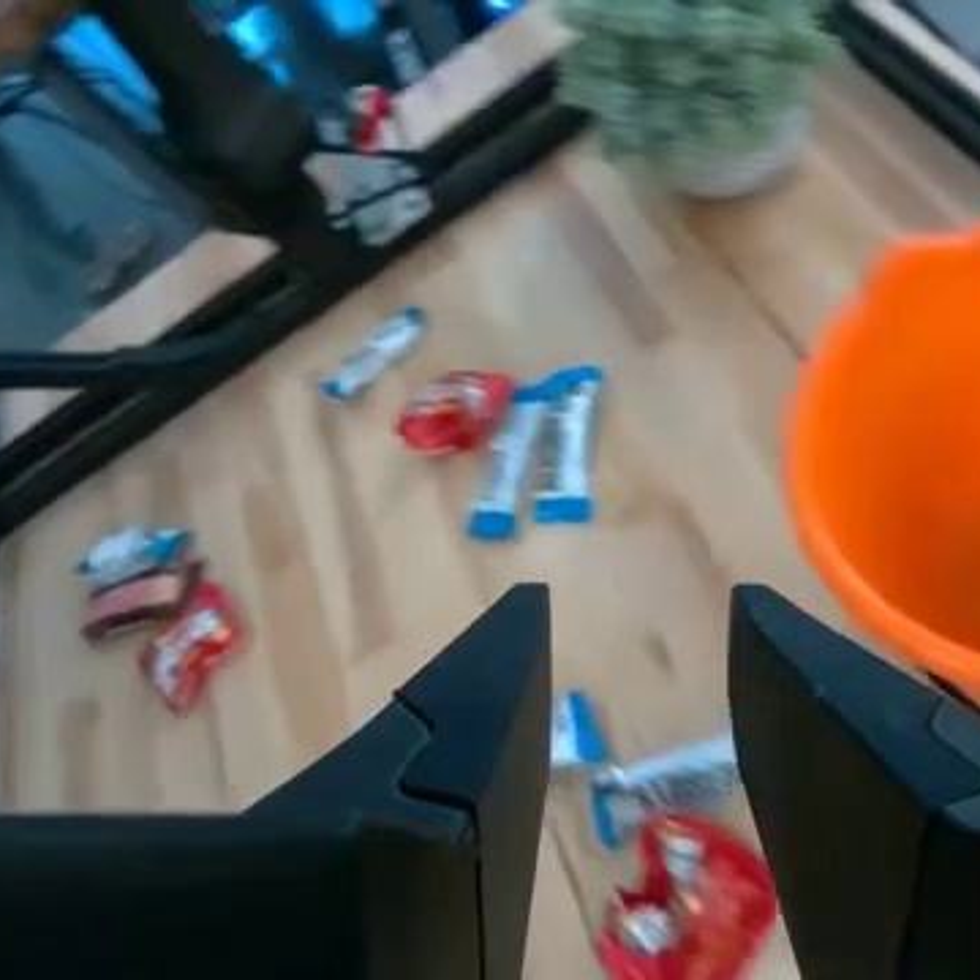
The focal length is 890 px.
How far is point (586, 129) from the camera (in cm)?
62.6
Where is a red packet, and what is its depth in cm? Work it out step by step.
Location: (183, 654)
Edges: (156, 690), (230, 606)
Apparent size = √((230 - 156)² + (690 - 606)²) = 112 px
Physical size ≈ 6.6 cm
Distance = focal length · physical size / apparent size = 890 · 6.6 / 112 = 52.4 cm
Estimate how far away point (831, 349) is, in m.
0.309
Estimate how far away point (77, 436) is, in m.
0.706
